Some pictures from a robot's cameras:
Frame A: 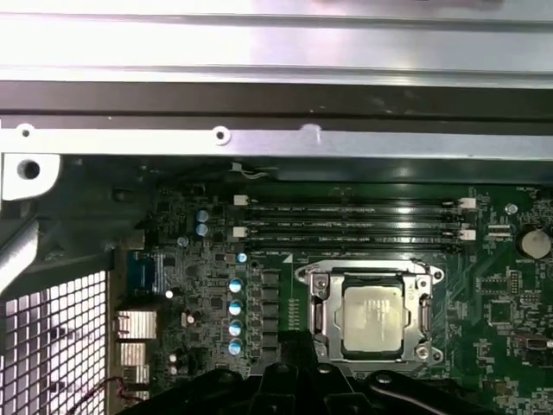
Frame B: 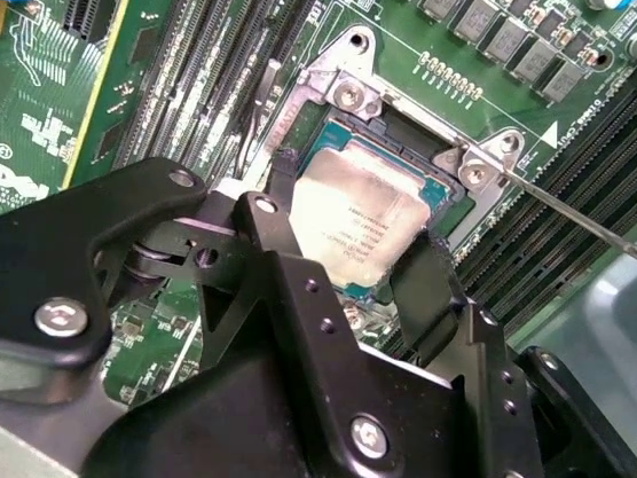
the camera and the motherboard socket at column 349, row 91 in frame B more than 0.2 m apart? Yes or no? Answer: no
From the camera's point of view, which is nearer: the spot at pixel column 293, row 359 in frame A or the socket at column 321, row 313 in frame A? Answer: the spot at pixel column 293, row 359 in frame A
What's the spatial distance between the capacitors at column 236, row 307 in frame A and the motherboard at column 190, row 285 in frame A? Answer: 0.036 m
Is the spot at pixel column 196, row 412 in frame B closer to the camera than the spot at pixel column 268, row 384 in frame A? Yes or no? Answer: yes
